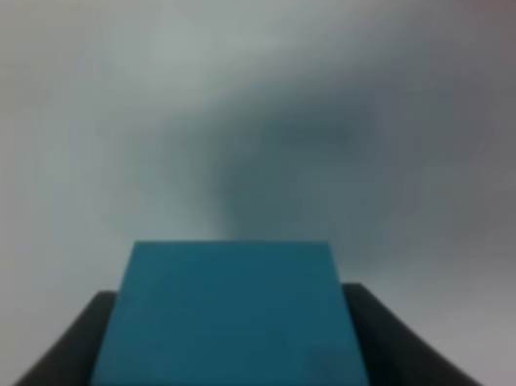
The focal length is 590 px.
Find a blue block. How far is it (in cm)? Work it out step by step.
Position in the image: (216, 321)
Endpoints: (110, 321), (351, 321)
Apparent size = 351 - 110 = 241 px
Physical size: about 4.0 cm
Distance from the camera = focal length * physical size / apparent size = 590 * 4.0 / 241 = 9.8 cm
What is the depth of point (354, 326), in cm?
9.9
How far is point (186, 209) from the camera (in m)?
0.17
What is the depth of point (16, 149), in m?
0.18
